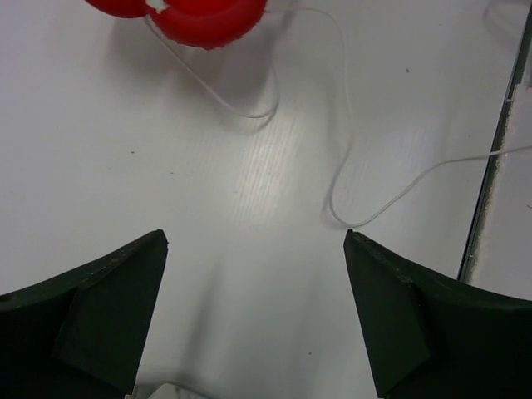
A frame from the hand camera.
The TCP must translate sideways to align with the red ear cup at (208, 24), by 0.03m to the left.
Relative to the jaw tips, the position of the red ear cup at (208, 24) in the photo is higher.
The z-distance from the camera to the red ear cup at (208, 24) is 0.22m.
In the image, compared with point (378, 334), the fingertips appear higher.
